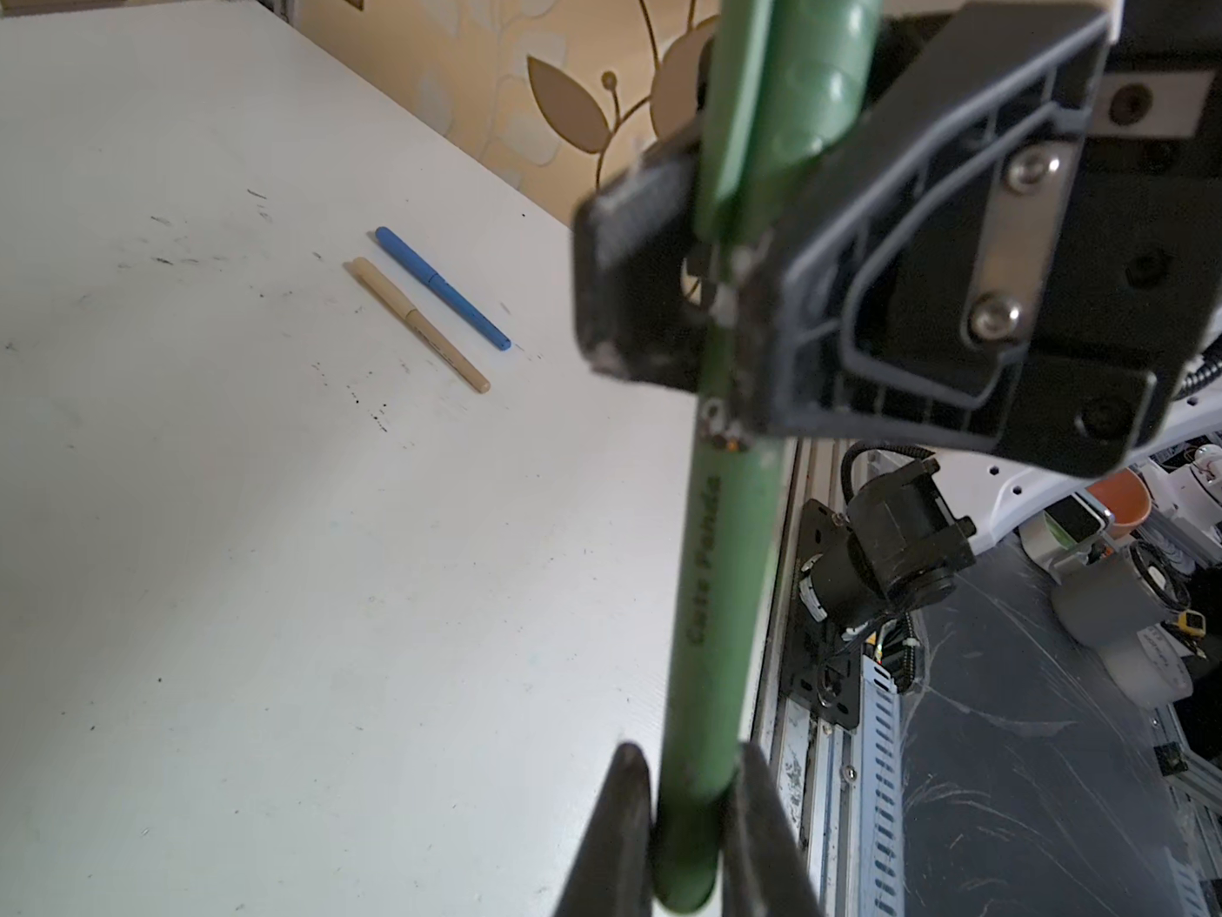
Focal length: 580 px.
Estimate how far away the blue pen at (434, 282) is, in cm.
46.2
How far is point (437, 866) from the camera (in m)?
0.276
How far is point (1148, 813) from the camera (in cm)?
57.2
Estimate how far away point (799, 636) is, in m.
0.460
